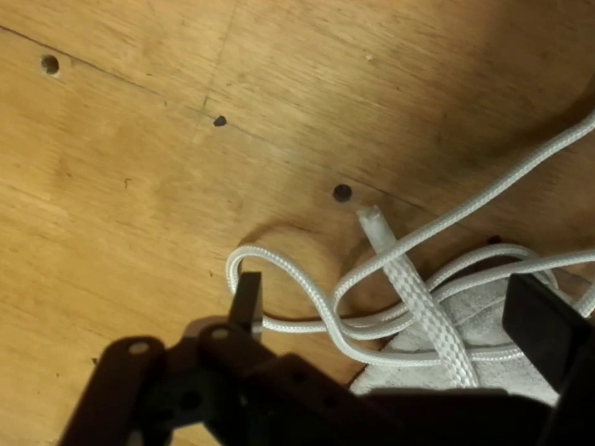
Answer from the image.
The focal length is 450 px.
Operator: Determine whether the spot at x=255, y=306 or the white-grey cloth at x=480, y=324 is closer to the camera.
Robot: the spot at x=255, y=306
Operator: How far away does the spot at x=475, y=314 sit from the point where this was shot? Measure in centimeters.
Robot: 22.7 cm
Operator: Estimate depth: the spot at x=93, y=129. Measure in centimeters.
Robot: 23.6 cm
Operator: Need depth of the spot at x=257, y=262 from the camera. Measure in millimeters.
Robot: 245 mm
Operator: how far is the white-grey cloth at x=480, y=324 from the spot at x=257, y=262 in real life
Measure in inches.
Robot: 4.7 in
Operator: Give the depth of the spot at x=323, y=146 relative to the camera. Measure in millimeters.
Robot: 224 mm
